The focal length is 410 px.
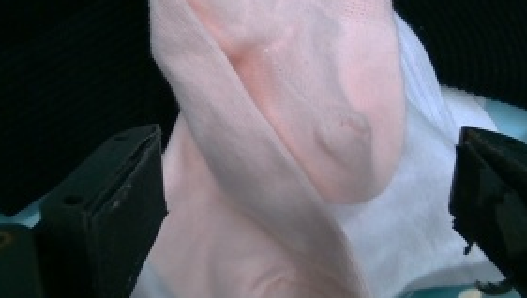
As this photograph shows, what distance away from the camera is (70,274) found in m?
0.068

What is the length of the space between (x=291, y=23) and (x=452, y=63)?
0.068 m

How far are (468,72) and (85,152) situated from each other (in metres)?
0.143

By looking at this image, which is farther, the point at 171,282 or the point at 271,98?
the point at 171,282

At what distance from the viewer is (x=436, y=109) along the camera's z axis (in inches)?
5.53

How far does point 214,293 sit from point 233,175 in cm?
4.6

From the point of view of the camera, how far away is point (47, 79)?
0.146 m

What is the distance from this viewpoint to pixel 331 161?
4.55 inches

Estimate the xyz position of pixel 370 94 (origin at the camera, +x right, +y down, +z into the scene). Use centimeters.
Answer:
(3.2, -1.6, 12.0)

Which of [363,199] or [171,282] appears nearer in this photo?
[363,199]

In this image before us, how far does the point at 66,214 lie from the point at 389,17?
10.6cm

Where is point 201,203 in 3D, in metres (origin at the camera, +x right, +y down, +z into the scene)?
(-0.021, 0.019, 0.143)

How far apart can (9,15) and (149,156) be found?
9.8cm

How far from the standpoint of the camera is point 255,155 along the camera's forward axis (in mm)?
116

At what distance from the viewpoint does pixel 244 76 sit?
11.3 cm

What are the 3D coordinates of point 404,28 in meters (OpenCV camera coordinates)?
(0.048, -0.041, 0.134)

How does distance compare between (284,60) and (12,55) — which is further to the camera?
(12,55)

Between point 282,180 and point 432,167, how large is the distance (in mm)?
54

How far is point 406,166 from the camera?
134 millimetres

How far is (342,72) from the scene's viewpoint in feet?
0.388

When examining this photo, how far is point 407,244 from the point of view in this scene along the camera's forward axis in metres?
0.144
